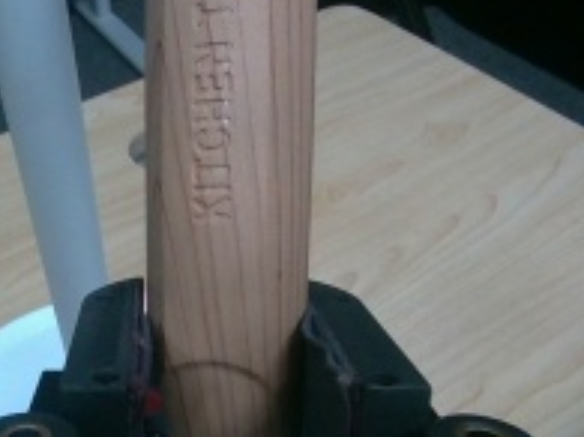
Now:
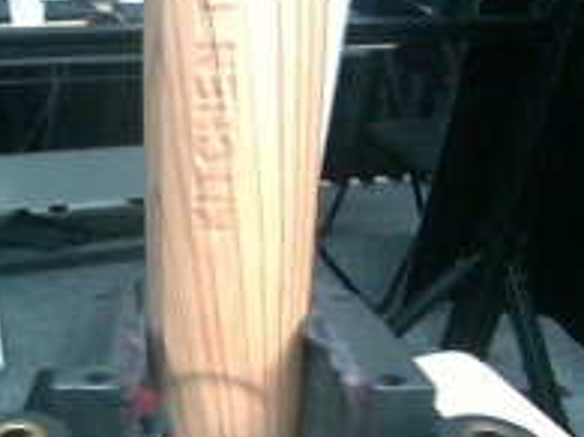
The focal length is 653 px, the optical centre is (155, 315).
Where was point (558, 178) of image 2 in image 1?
out of view
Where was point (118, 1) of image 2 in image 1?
out of view
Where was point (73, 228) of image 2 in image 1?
out of view
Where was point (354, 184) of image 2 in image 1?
out of view
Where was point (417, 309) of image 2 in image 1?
hidden
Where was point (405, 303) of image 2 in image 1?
hidden
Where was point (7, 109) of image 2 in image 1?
out of view
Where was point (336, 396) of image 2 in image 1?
on the gripper
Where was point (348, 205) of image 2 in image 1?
out of view
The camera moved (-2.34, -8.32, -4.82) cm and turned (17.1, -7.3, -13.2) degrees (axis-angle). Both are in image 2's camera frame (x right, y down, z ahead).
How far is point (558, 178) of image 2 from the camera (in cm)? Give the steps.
Same point in image 1: out of view, so can't triangulate
Depth ≈ 137.9 cm
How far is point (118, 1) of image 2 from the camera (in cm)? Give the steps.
Same point in image 1: out of view, so can't triangulate
Depth ≈ 149.4 cm
